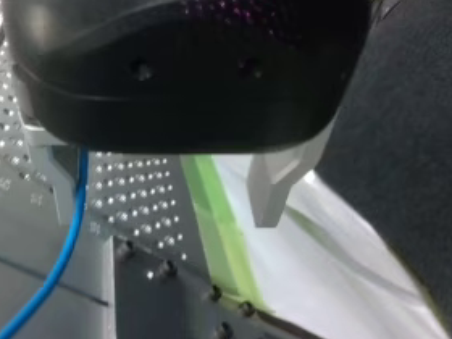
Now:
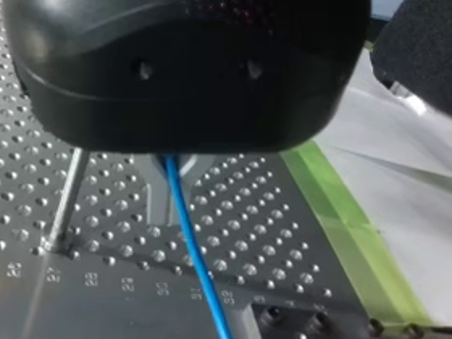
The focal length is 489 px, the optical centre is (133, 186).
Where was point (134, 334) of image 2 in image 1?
out of view
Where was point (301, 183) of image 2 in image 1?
[188, 177]
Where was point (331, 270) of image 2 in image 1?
[192, 243]
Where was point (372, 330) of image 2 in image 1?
[212, 293]
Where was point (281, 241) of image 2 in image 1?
[157, 208]
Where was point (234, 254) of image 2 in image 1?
[112, 201]
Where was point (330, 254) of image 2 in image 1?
[195, 232]
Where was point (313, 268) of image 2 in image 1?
[178, 236]
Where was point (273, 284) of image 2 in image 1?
[138, 234]
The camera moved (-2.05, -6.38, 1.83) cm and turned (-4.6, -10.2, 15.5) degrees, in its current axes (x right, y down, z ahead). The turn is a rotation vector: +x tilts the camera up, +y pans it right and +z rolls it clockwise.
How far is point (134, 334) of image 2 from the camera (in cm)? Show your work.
In image 1: out of view, so can't triangulate
Estimated depth: about 24.0 cm
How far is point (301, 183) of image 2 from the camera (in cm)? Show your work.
In image 1: (188, 177)
Lens distortion: small
With the camera's turn undone = (188, 177) rotated by (4.6, 10.2, -15.5) degrees = (268, 110)
Disparity in y = 110 - 183 = -73 px
Pixels from centre = 110 - 186 = -76 px
Depth = (focal length * move down - pixels from centre * move ahead) / disparity = (489 * (-6.38) - (-76) * 1.83) / (-73) = (-3119.82 - (-139.08)) / (-73) = -2980.74 / (-73) = 40.8 cm
